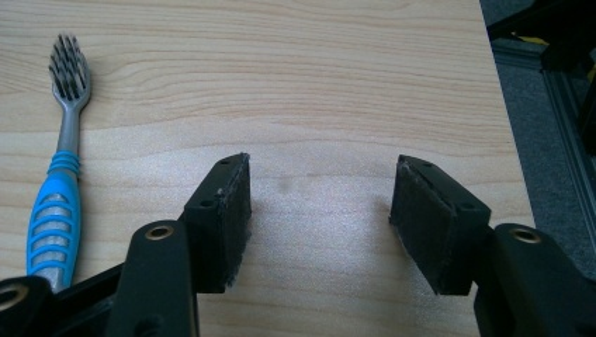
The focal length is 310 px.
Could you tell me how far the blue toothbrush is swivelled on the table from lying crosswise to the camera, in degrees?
74
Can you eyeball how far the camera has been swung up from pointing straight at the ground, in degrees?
29
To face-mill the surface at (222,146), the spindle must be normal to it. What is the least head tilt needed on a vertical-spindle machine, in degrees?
0
